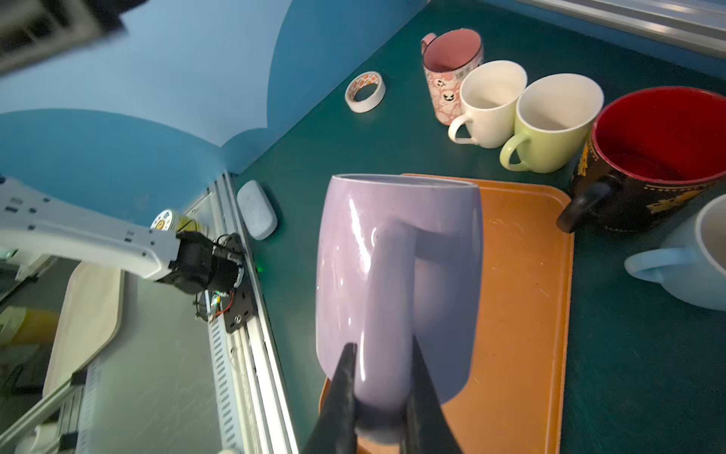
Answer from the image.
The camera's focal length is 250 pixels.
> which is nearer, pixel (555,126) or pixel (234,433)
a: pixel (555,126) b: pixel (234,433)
a: pixel (555,126)
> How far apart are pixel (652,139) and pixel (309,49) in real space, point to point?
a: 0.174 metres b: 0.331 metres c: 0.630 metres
c: 0.630 metres
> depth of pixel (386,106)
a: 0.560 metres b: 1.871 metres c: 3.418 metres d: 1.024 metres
a: 0.560 metres
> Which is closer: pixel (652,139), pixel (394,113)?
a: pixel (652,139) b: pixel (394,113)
a: pixel (652,139)
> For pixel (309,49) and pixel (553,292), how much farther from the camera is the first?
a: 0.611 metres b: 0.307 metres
b: 0.307 metres
